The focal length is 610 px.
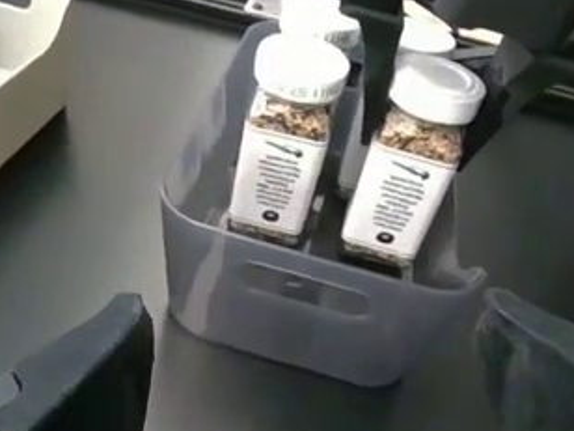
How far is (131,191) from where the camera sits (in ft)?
1.20

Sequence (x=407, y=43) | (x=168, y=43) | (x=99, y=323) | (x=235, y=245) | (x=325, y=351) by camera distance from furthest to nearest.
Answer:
(x=168, y=43), (x=407, y=43), (x=325, y=351), (x=235, y=245), (x=99, y=323)

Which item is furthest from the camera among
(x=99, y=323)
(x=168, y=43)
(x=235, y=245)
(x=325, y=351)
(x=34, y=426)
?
(x=168, y=43)

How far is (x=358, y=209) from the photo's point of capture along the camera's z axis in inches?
12.82

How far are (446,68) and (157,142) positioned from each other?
7.73 inches

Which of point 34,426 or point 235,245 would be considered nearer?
point 34,426

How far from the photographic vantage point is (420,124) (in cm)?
29.1

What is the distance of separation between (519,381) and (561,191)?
40.2 centimetres

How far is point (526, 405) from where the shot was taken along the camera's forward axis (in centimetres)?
9.0

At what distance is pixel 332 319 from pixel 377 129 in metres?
0.10

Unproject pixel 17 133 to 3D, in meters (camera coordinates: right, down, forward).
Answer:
(-0.160, -0.049, 0.349)

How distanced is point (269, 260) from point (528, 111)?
0.38 metres

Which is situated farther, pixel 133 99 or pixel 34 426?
pixel 133 99

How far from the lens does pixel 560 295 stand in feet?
1.22

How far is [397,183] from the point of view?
12.06 inches

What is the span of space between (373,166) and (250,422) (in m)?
0.14

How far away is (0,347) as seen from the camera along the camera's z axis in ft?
0.89

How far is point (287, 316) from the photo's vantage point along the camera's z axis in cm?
26.3

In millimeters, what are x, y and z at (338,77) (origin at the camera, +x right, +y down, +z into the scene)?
(24, -65, 284)

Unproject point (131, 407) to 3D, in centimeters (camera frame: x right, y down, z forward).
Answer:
(-2.3, 2.8, 8.8)

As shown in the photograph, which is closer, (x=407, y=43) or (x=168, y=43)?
(x=407, y=43)

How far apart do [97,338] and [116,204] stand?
0.928ft

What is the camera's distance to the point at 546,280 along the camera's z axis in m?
0.38
